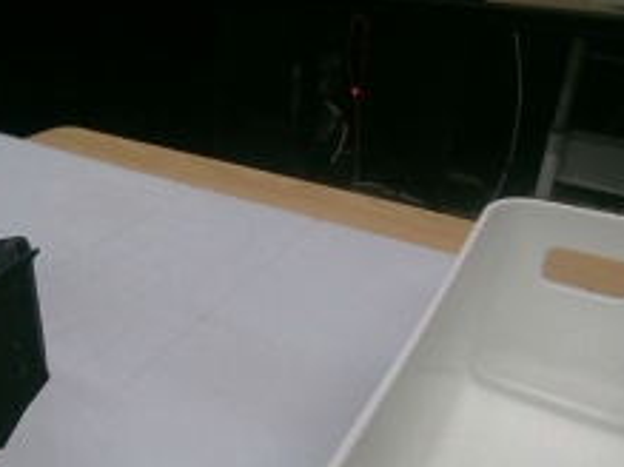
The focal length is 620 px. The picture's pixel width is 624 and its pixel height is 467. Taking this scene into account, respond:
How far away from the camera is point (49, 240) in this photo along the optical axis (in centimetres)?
44.7

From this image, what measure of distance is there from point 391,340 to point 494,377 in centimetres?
6.0

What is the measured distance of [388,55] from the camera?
6.648 ft

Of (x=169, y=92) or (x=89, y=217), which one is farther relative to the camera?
(x=169, y=92)

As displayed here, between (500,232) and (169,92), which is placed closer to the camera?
(500,232)

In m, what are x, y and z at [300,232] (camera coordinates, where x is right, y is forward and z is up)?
(-0.009, 0.469, 0.001)

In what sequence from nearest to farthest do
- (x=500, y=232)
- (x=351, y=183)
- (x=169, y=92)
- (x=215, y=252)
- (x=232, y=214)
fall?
(x=500, y=232)
(x=215, y=252)
(x=232, y=214)
(x=169, y=92)
(x=351, y=183)

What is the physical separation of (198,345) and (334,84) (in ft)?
6.083

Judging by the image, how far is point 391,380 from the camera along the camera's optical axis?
0.611ft

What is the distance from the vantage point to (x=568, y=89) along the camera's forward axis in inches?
61.15

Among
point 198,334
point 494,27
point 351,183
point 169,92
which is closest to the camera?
point 198,334

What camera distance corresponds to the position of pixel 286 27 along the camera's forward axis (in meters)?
1.682

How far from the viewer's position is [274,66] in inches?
66.93

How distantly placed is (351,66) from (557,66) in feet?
2.293

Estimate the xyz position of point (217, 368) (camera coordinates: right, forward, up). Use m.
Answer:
(-0.051, 0.330, -0.073)

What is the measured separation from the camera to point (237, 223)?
1.571ft

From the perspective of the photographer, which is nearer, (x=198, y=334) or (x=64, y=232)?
(x=198, y=334)

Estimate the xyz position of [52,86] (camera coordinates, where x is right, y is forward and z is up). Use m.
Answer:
(-0.659, 1.552, 0.373)

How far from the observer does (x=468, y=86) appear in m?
1.901

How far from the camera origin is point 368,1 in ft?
3.793

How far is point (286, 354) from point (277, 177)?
28.9 centimetres

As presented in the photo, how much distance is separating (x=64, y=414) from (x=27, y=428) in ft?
0.058

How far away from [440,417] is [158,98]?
149.9 centimetres
